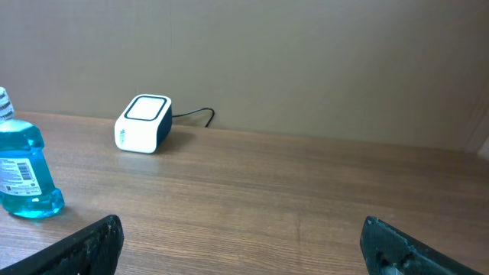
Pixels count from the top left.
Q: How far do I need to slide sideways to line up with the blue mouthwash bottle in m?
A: Roughly 0.276 m to the left.
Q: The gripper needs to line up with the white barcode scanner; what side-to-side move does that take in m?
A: About 0.200 m to the left, I think.
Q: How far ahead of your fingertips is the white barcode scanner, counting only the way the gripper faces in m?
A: 0.387 m in the pointing direction.
